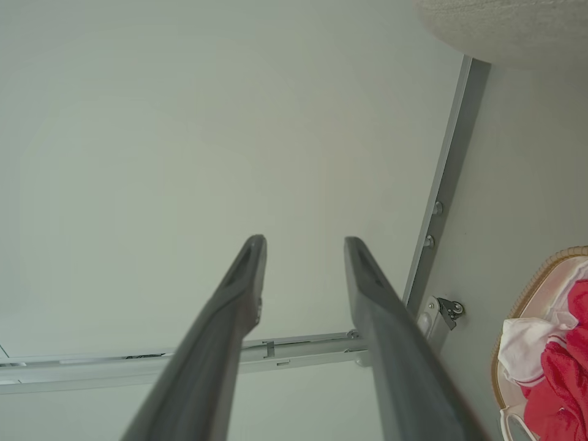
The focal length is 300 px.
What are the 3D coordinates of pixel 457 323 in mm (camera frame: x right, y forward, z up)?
(421, 767, -266)

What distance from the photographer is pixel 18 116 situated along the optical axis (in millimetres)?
519

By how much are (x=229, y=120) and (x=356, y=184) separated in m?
0.311

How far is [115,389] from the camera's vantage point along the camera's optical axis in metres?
0.736

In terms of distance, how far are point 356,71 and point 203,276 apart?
58.4 cm

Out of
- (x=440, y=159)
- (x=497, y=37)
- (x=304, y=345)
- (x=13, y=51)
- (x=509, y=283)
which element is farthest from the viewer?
(x=304, y=345)

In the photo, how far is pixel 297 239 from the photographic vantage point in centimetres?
75.0

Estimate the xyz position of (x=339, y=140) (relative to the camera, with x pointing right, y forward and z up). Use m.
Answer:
(0.098, 0.641, 0.171)

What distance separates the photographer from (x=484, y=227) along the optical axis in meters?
0.655

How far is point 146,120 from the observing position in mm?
566

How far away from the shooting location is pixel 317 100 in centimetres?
59.6

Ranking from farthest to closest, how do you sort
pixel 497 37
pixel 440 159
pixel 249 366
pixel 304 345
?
1. pixel 304 345
2. pixel 249 366
3. pixel 440 159
4. pixel 497 37

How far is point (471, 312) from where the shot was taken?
708 mm

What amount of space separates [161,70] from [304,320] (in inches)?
28.44

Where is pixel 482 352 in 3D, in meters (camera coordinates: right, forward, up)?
(0.431, 0.673, -0.301)

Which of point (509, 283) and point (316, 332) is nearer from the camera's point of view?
point (509, 283)

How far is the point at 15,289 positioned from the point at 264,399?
64.8 cm

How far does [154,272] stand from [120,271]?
76 mm

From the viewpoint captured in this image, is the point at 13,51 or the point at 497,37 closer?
the point at 497,37

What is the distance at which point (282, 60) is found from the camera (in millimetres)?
555

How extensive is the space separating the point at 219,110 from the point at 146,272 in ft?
1.388

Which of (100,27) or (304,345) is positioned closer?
(100,27)

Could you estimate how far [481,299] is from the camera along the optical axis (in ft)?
2.208
